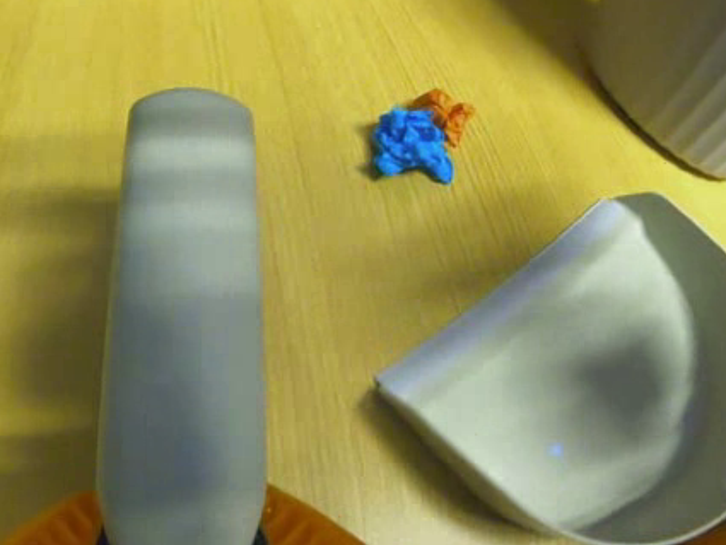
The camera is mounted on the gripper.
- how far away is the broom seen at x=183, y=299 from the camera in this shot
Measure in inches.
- 4.8 inches
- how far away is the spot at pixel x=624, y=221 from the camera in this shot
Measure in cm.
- 29.5 centimeters
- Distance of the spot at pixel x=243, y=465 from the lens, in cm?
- 11.4 centimeters
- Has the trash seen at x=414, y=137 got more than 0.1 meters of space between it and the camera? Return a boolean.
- true
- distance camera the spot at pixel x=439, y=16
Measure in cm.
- 35.4 centimeters
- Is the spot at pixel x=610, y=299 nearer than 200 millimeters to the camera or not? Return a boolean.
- false
